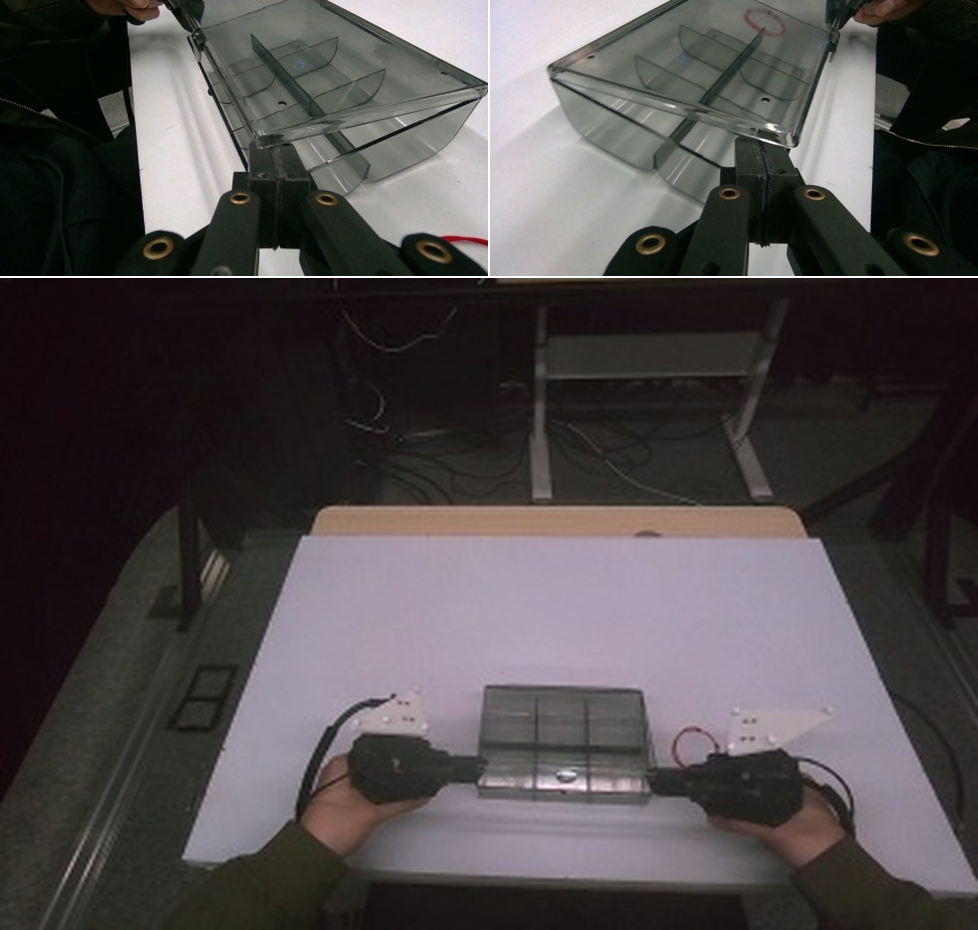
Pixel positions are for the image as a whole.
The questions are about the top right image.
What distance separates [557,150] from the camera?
150mm

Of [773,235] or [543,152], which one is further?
[543,152]

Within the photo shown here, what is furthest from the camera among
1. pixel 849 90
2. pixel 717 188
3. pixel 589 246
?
pixel 849 90

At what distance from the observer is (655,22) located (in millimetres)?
183

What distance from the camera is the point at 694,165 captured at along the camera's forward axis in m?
0.122

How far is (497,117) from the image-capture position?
154 mm

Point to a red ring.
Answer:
(764, 20)

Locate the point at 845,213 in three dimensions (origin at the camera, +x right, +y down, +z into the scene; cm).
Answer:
(2.8, 1.9, 6.3)

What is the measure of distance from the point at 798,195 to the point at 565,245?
119 millimetres

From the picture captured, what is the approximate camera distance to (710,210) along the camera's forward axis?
64mm

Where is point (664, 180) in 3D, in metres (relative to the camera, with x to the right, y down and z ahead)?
(-0.043, 0.026, 0.153)

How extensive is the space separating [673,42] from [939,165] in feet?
1.047

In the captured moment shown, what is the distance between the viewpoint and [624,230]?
13.1 cm

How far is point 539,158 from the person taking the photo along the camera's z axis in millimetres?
144

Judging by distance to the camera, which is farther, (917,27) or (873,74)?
(917,27)

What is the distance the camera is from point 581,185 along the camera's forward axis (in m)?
0.141

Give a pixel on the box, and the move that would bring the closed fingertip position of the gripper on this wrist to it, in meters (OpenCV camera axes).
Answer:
(685,74), offset (-0.049, -0.061, 0.094)

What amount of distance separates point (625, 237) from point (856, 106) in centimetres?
22.7

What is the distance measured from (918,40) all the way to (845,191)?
0.929ft
